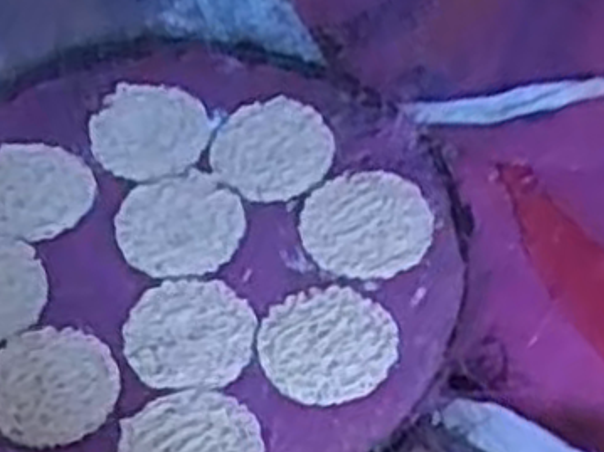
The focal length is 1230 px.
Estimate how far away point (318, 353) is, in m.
0.683
